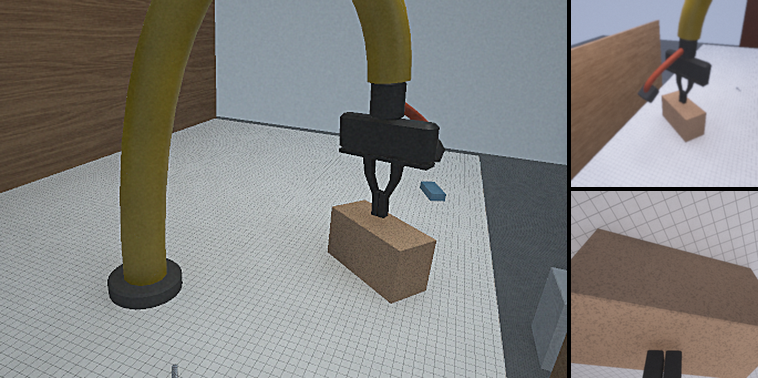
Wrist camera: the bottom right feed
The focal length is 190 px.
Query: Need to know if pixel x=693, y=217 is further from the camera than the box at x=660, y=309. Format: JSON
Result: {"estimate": true}
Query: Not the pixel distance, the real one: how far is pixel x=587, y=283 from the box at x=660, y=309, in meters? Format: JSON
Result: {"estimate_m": 0.040}
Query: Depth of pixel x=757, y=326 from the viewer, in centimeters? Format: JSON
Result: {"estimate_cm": 10.6}
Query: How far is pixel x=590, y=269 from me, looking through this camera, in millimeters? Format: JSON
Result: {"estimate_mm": 111}
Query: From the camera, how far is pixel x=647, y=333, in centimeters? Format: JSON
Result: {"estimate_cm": 11.0}
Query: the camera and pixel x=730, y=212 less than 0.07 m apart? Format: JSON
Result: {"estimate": false}
